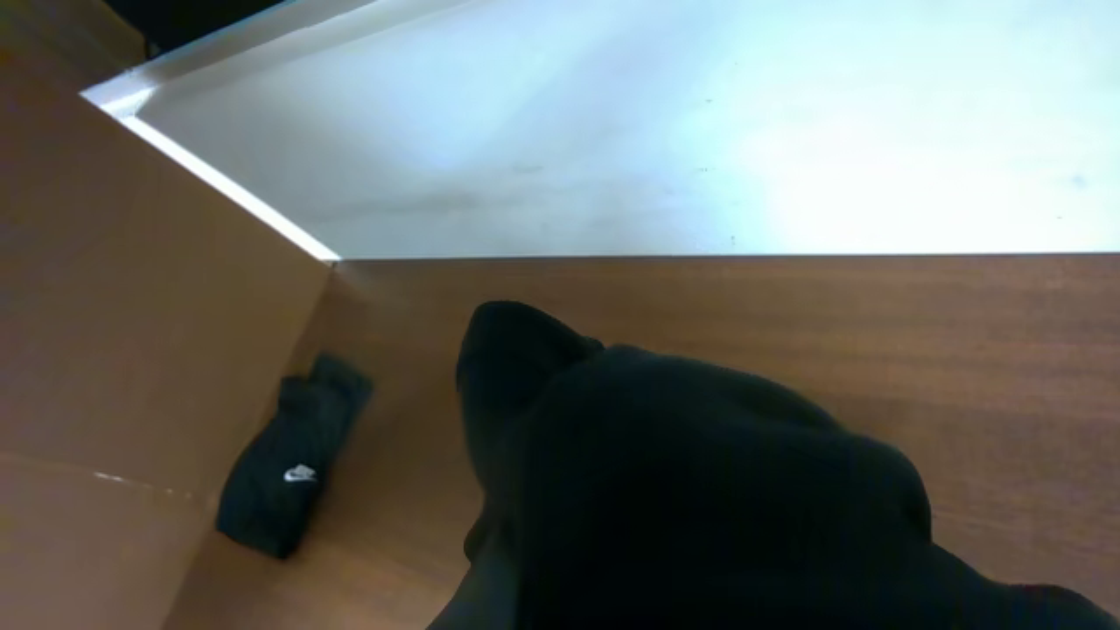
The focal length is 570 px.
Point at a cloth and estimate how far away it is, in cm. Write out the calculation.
Position in the image: (282, 469)
Endpoints: (246, 545), (336, 359)
Span in pixels = sqrt((336 - 246)**2 + (545 - 359)**2) = 207 px
Physical span ~ 27.6 cm
Distance from the camera = focal length * physical span / span in pixels = 570 * 27.6 / 207 = 76.0 cm
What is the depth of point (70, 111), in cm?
69.3
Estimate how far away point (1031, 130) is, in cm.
38.9
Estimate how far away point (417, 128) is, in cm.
59.3
